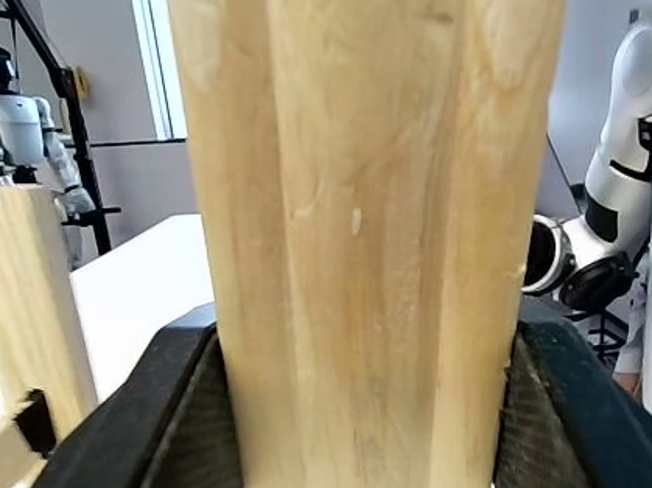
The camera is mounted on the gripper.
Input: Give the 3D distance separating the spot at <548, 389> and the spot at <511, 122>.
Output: ~0.036 meters
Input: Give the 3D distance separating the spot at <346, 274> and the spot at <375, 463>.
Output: ~0.034 meters
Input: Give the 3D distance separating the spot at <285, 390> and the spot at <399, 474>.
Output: ~0.024 meters
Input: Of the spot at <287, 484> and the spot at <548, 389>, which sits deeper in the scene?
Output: The spot at <287, 484>
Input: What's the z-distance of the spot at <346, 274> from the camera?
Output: ~0.065 meters
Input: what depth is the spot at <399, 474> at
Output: ~0.076 meters
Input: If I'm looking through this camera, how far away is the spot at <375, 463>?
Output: ~0.076 meters
